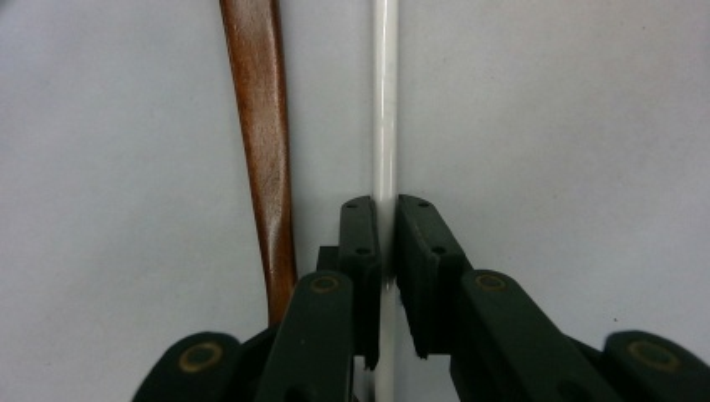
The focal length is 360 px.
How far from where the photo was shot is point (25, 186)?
10.4 centimetres

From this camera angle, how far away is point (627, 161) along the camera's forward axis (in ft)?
0.363

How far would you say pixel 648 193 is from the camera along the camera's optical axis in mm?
112

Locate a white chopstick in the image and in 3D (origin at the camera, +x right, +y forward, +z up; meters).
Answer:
(385,101), at (0.009, 0.105, 0.029)

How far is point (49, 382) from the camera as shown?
10.8cm

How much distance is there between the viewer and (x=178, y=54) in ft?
0.337

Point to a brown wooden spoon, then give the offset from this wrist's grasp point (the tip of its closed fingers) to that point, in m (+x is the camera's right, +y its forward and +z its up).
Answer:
[260,126], offset (-0.035, -0.014, 0.028)

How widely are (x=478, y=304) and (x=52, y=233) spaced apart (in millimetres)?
118

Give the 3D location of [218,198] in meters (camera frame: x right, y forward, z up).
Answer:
(-0.040, 0.106, 0.001)

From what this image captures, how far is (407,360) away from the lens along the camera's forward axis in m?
0.101

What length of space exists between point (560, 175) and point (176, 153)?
0.376 ft

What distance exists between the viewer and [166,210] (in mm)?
106

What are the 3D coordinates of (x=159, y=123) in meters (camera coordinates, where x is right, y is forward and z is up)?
(-0.056, 0.104, 0.023)

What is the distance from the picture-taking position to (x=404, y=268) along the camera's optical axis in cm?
8.6

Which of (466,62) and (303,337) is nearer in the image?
(303,337)

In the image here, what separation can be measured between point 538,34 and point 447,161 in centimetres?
4.6

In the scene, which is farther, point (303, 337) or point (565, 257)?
point (565, 257)

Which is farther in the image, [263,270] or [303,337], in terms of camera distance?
[263,270]

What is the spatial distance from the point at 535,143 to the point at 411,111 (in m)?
0.039
